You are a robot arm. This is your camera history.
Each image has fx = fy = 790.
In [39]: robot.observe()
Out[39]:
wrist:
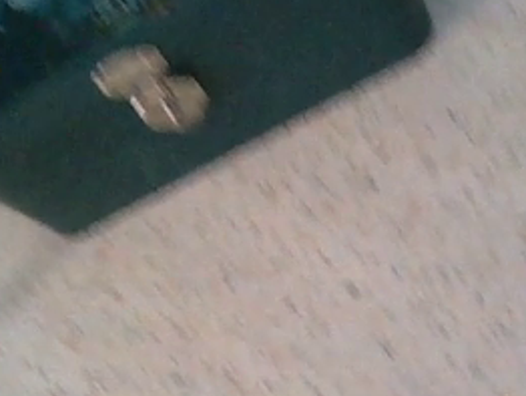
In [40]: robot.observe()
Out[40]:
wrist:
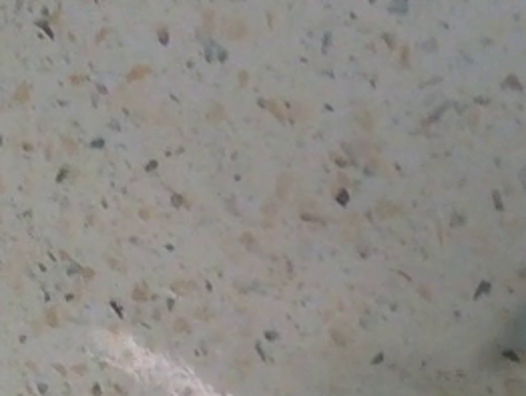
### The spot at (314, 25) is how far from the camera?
That's 4.2 inches.

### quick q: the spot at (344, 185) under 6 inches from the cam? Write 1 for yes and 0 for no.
1

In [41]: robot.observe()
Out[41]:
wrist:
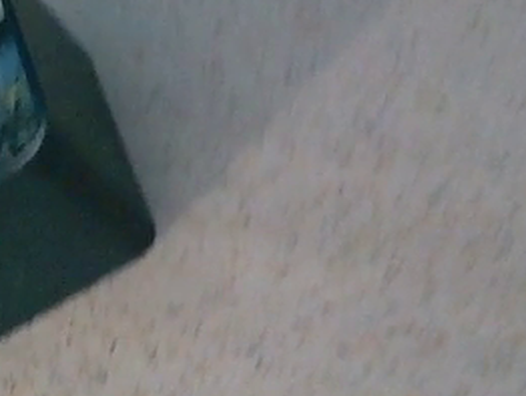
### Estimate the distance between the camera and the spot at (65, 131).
Approximately 10.3 inches.

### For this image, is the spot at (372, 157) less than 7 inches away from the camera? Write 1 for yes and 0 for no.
0

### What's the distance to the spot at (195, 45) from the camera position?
Approximately 13.9 inches.

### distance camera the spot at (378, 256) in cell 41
That's 10.7 inches.

